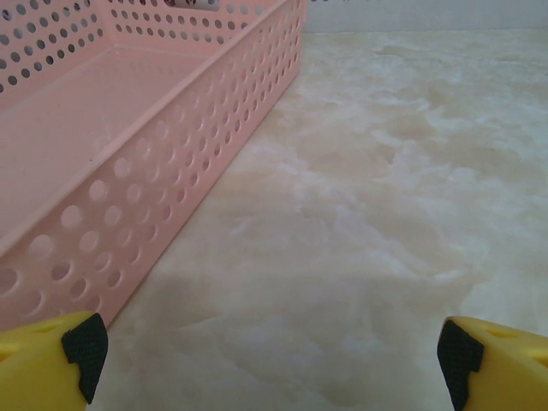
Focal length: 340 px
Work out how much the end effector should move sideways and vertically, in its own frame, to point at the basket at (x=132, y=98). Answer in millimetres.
130 mm to the left, 26 mm up
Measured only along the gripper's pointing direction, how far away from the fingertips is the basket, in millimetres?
roughly 256 mm
